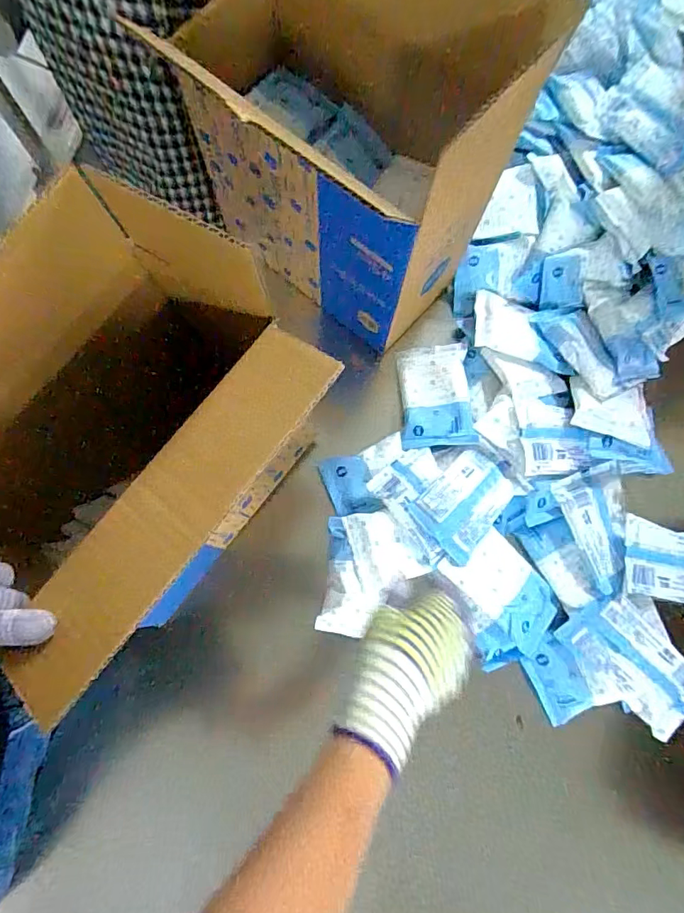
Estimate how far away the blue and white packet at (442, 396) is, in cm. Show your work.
Edges: (437, 346), (437, 446)
Physical size ~ 11.9 cm
Size in pixels = 446 - 346 = 100 px
Focal length ~ 470 px
Distance = focal length * physical size / size in pixels = 470 * 11.9 / 100 = 55.9 cm
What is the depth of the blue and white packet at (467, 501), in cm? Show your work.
Edges: (499, 469), (429, 541)
Physical size ~ 11.0 cm
Size in pixels = sqrt((499 - 429)**2 + (541 - 469)**2) = 100 px
Distance = focal length * physical size / size in pixels = 470 * 11.0 / 100 = 51.7 cm
